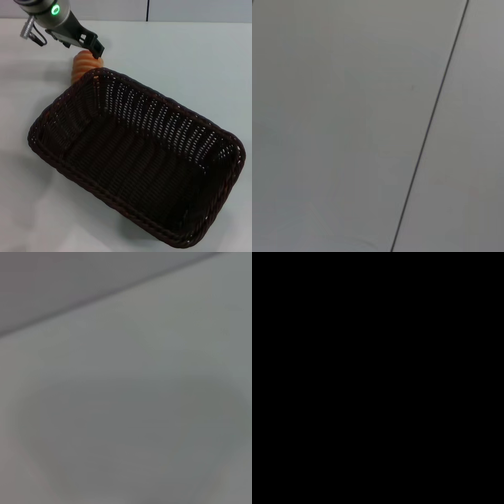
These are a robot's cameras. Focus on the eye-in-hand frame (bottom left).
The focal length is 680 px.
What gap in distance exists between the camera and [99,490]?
297 mm

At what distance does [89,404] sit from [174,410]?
39 mm

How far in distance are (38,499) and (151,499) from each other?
1.90 inches

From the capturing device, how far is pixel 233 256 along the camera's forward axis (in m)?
0.35

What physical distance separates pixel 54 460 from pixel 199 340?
0.09 metres

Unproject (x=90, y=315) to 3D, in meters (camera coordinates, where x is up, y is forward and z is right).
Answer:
(0.031, 0.335, -0.017)

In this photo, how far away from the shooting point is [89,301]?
336mm

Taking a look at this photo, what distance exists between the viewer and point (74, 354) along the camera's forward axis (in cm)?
32.6

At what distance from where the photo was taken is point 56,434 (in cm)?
30.9

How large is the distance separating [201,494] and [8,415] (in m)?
0.10

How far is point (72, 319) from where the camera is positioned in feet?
1.09

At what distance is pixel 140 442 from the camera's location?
30.5 cm

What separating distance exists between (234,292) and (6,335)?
115 millimetres

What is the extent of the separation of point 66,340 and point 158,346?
0.04 m

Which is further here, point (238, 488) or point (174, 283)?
point (174, 283)

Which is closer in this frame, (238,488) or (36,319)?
(238,488)

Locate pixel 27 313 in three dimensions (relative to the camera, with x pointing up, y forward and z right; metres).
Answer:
(0.031, 0.323, -0.047)

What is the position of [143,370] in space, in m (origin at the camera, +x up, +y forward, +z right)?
(0.003, 0.321, 0.008)

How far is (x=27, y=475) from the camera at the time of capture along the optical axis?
30.1 cm

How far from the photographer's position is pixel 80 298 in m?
0.33

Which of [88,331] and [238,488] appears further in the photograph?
[88,331]
